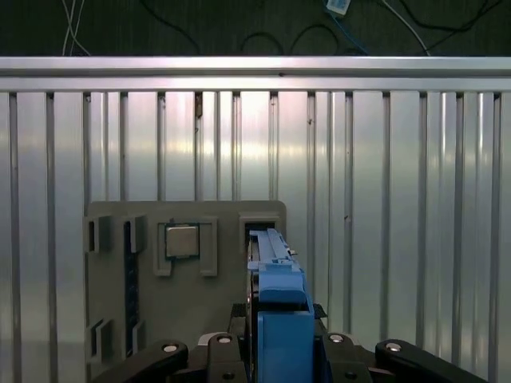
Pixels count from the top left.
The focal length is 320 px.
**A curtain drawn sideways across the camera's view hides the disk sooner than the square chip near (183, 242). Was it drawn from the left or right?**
Right

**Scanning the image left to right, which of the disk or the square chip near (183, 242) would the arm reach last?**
The disk

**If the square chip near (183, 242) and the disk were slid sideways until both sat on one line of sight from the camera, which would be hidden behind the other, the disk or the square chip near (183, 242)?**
The square chip

